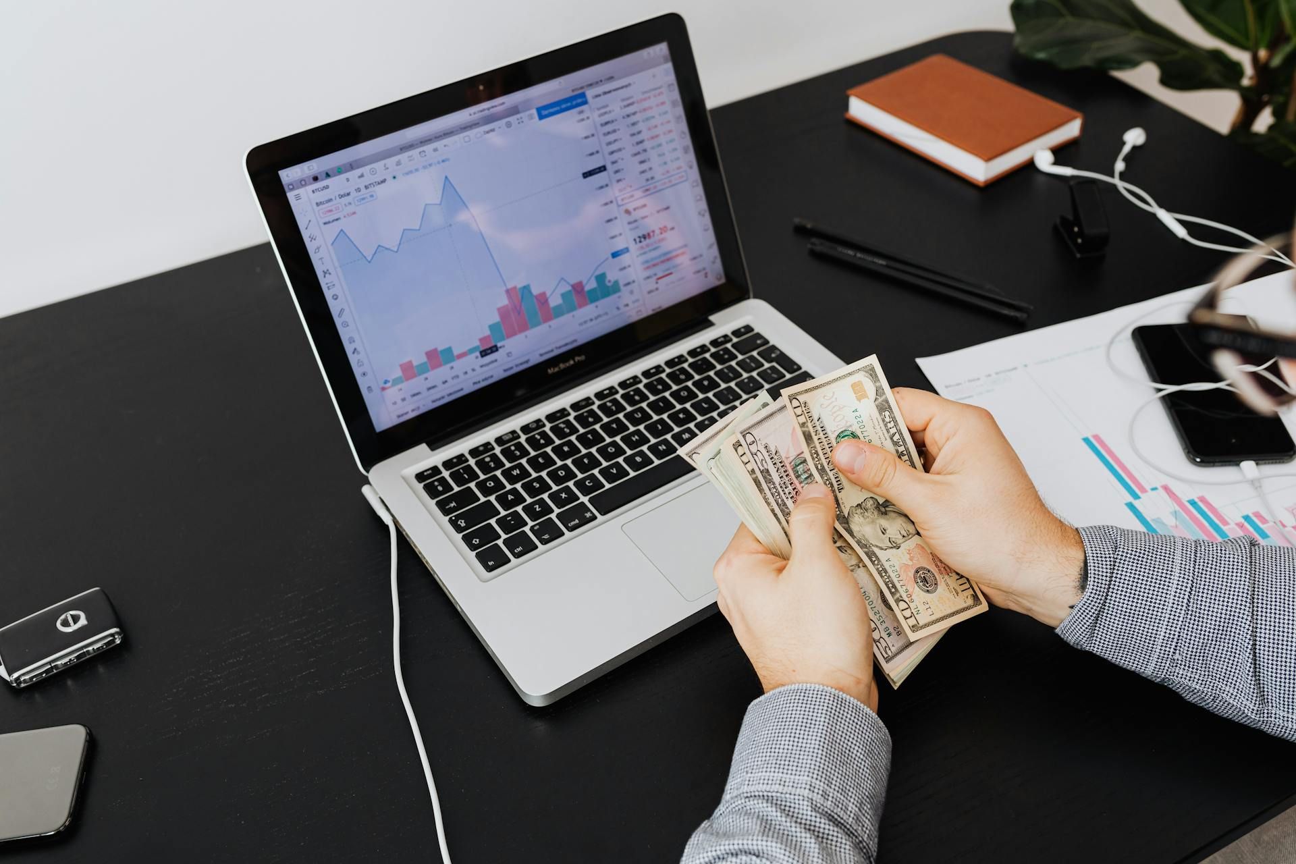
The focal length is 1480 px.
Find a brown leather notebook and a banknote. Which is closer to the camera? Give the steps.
Brown leather notebook: pixel (960, 117), depth ≈ 115.7 cm
Banknote: pixel (869, 511), depth ≈ 82.2 cm
Depths: 82.2 < 115.7
Answer: banknote
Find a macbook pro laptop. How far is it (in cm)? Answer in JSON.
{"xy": [536, 337], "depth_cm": 93.0}
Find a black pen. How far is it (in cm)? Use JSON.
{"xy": [911, 266], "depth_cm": 105.1}
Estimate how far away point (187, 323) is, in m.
1.04
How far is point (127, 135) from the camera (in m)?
1.04
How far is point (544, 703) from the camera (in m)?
0.79
